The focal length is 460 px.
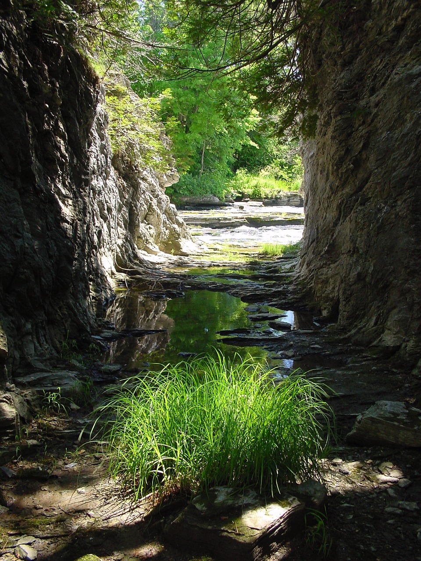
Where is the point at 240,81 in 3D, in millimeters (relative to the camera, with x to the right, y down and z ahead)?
(532, -3532, 8102)

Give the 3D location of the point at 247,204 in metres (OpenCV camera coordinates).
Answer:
(2.34, -4.87, 29.27)

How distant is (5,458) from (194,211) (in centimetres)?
2466

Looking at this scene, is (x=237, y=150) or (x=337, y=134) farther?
(x=237, y=150)

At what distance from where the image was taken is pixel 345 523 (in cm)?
268

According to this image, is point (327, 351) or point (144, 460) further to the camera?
point (327, 351)

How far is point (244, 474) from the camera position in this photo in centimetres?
279

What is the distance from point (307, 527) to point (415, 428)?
4.71 feet

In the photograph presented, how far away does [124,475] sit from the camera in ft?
10.2

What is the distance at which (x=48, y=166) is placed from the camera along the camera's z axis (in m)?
6.11

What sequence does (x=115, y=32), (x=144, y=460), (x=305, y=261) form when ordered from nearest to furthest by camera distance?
(x=144, y=460)
(x=115, y=32)
(x=305, y=261)

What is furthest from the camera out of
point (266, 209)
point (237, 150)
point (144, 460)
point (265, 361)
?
point (237, 150)

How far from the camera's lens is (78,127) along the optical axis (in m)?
7.27

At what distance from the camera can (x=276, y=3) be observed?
6.64 meters

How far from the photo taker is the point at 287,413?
10.0 feet

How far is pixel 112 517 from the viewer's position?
2818 mm

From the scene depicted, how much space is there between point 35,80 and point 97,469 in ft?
15.5

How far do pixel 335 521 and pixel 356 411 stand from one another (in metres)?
1.78

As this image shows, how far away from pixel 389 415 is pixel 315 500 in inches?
54.6

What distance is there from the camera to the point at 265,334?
23.8 feet

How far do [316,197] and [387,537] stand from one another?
759cm

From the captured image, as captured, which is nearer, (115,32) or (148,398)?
(148,398)

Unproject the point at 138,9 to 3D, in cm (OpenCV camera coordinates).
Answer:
(-133, -504, 851)
